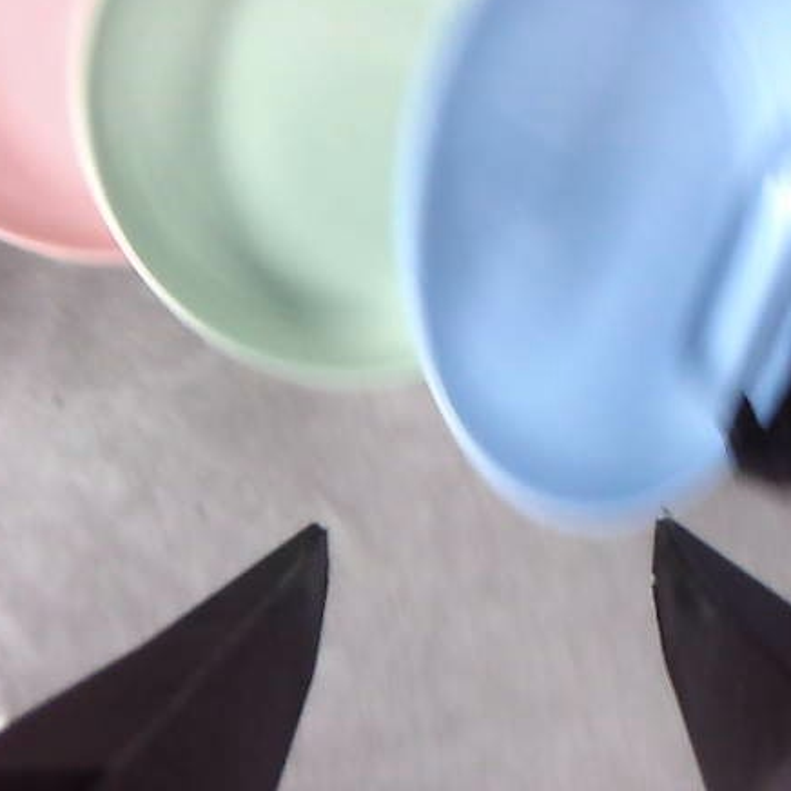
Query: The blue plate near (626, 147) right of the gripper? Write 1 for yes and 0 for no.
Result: 1
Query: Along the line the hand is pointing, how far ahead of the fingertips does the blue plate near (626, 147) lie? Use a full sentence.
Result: The gripper's remaining advance to be level with the blue plate near (626, 147) is 18 centimeters.
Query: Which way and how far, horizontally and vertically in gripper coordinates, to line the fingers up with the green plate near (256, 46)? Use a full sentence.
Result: The alignment correction needed for the green plate near (256, 46) in the end effector's frame is 9 centimeters to the left and 7 centimeters up.
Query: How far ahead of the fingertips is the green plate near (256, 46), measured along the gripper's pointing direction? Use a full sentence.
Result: In the gripper's forward direction, the gap from the tips to the green plate near (256, 46) measures 23 centimeters.
